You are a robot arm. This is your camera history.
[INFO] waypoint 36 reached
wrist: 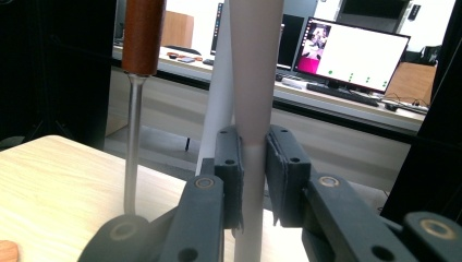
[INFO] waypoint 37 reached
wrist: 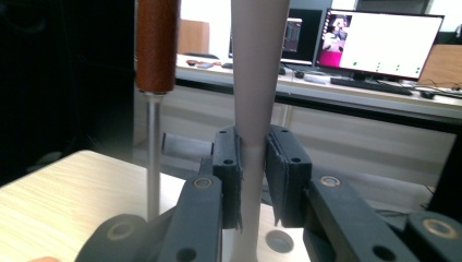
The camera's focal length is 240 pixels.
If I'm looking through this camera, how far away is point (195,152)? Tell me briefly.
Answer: The range from the camera to point (195,152) is 2.0 metres.
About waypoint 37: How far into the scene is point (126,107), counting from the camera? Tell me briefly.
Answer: Measured from the camera, point (126,107) is 1.3 metres away.
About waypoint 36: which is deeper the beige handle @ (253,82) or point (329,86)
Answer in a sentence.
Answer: Measured from the camera, the farther of the beige handle @ (253,82) and point (329,86) is point (329,86).
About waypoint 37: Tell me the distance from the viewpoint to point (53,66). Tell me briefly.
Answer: Point (53,66) lies at roughly 1.3 metres from the camera.
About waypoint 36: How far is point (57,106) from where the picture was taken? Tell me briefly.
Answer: The depth at point (57,106) is 1.3 metres.
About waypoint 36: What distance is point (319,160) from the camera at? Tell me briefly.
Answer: The depth at point (319,160) is 1.5 metres.
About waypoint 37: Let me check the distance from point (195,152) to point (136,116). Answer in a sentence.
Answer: The actual distance between point (195,152) and point (136,116) is close to 0.6 metres.
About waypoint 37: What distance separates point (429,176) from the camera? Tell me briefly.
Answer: The distance from the camera to point (429,176) is 1.3 metres.
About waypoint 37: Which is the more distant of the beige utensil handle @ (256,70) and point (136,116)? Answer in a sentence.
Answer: Ranking the beige utensil handle @ (256,70) and point (136,116) by depth, the farther comes out as point (136,116).
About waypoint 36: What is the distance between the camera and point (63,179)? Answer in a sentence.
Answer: Relative to the camera, point (63,179) sits at a depth of 0.5 metres.
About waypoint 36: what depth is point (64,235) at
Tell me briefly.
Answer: Along the camera's viewing axis, point (64,235) is 0.4 metres out.
